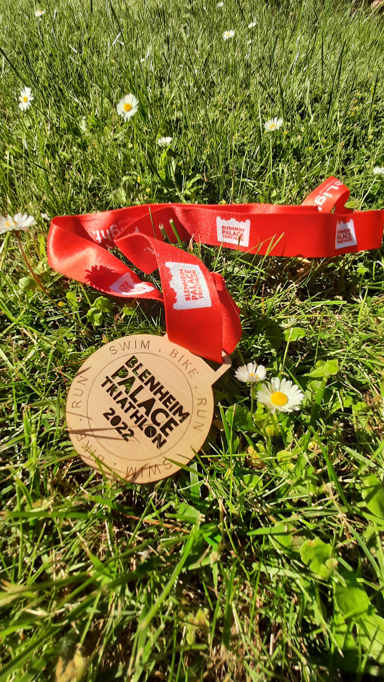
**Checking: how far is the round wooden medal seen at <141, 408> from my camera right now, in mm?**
about 193 millimetres

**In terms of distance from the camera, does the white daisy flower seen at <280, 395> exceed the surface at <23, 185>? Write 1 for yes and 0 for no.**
0

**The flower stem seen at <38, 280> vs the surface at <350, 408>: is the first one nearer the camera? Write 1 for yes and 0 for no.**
0

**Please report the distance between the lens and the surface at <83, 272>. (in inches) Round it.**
about 9 inches

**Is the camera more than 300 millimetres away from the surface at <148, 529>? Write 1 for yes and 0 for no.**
0

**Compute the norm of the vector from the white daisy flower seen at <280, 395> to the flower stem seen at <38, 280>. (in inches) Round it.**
about 6 inches

